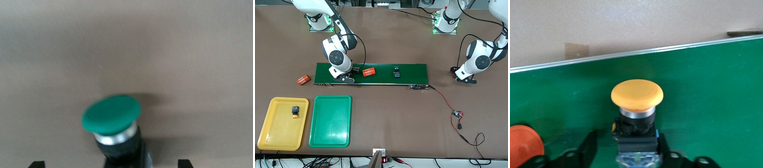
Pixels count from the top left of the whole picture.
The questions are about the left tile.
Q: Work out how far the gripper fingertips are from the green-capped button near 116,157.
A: Approx. 0.022 m.
